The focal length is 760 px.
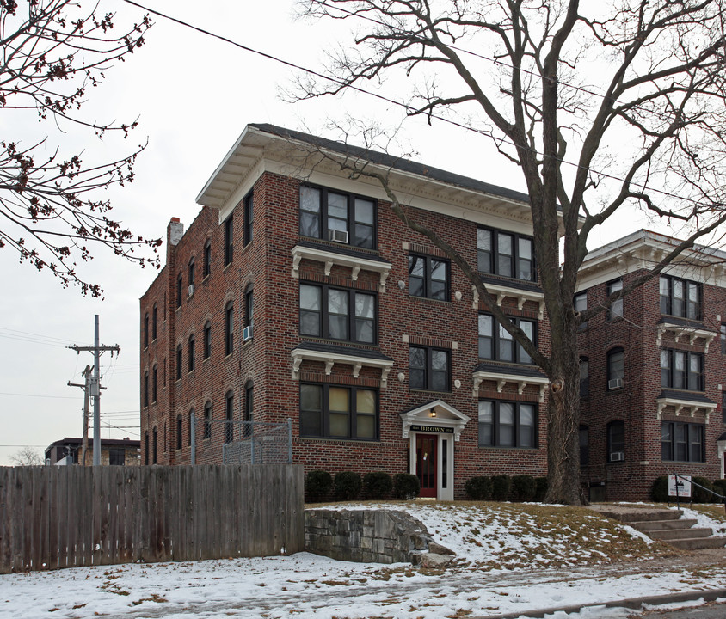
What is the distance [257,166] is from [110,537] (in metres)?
12.3

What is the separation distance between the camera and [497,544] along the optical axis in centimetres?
1349

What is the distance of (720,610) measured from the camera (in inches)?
357

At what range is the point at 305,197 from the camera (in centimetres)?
2275

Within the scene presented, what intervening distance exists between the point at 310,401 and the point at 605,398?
51.4 ft

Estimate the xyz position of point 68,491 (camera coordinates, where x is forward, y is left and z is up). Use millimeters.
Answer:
(13375, 5203, -3213)

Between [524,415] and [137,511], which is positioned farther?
[524,415]

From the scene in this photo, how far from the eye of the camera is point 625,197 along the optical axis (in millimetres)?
20234

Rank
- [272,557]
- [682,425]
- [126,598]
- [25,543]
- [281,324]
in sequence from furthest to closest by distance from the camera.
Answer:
[682,425] → [281,324] → [272,557] → [25,543] → [126,598]

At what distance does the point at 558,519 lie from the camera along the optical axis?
15375 millimetres

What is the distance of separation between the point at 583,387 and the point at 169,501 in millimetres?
23547

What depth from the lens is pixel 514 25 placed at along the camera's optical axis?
2034cm

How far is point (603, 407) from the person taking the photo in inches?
1266

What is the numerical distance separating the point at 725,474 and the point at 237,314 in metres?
22.5

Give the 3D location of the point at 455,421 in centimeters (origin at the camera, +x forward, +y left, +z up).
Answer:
(2434, -297, -361)

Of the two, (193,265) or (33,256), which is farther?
(193,265)

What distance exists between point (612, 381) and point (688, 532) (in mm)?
14719

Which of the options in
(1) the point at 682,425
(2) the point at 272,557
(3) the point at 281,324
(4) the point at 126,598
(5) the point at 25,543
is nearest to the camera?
(4) the point at 126,598

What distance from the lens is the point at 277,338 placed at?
21391mm

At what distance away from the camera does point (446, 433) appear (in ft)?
79.9

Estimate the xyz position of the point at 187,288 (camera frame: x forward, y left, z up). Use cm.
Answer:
(3033, 704, 84)

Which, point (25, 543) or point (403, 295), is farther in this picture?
point (403, 295)

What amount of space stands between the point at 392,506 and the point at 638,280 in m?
8.99
